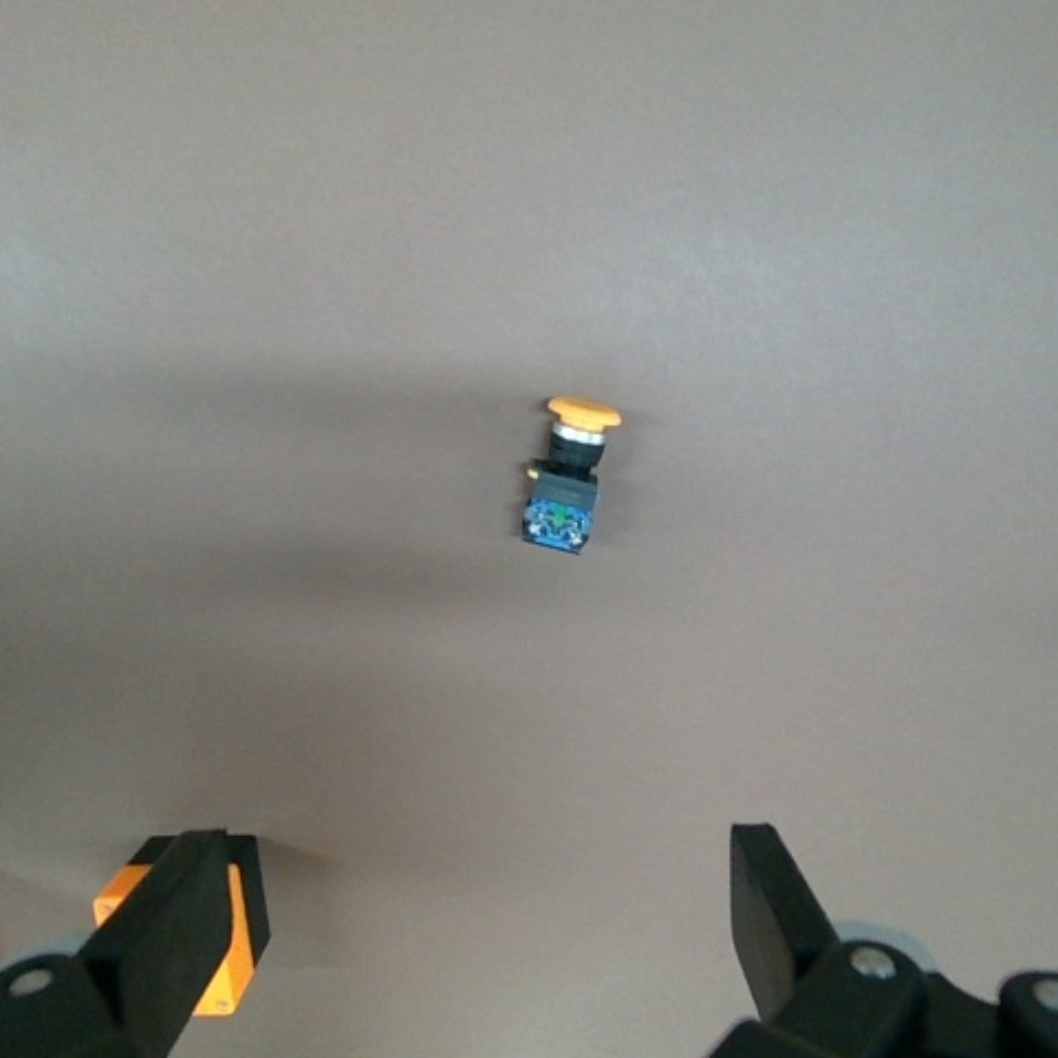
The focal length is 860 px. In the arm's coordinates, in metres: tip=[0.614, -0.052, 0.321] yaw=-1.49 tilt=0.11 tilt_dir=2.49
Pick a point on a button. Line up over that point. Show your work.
Button: at (569, 474)
Where the gripper would land: (550, 534)
Error right in the picture ~ 0.010 m
Error up in the picture ~ 0.032 m
Picture right, in the arm's axes = (cos(yaw), sin(yaw)) = (cos(-1.49), sin(-1.49)) = (0.081, -0.997)
Picture up, in the arm's axes = (-sin(yaw), cos(yaw)) = (0.997, 0.081)
Move = error right * picture right + error up * picture up = 0.010 * (0.081, -0.997) + 0.032 * (0.997, 0.081) = (0.033, -0.007) m
Goal = tip + move = (0.614, -0.052) + (0.033, -0.007) = (0.647, -0.059) m
Distance to move = sqrt(0.033**2 + (-0.007)**2) = 0.034 m
Lined up before moving (within 0.02 m)? 0.034 >= 0.02, so no
